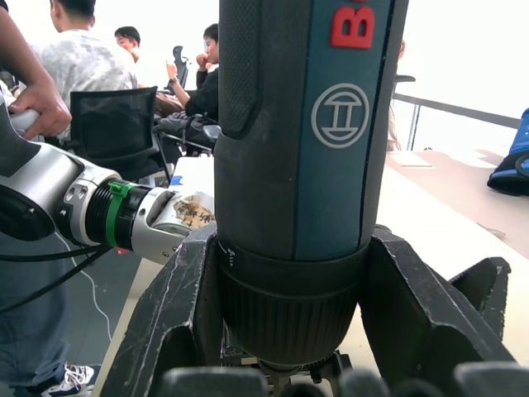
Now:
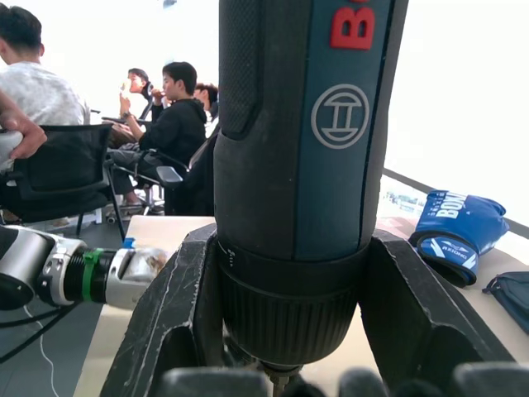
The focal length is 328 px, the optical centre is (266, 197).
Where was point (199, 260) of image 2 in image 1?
on the gripper
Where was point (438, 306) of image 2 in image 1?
on the gripper
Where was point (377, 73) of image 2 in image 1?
on the gripper
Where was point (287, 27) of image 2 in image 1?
on the gripper
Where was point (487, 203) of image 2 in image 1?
out of view
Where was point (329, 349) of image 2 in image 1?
on the gripper
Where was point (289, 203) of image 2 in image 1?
moved
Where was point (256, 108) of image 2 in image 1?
on the gripper
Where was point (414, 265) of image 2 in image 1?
on the gripper
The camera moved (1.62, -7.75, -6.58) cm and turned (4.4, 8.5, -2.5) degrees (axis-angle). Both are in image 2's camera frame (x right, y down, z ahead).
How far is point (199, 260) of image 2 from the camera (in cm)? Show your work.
In image 1: it moves with the camera, so can't triangulate
Estimated depth ≈ 6.8 cm
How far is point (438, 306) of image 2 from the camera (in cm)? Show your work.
In image 1: it moves with the camera, so can't triangulate
Estimated depth ≈ 5.9 cm
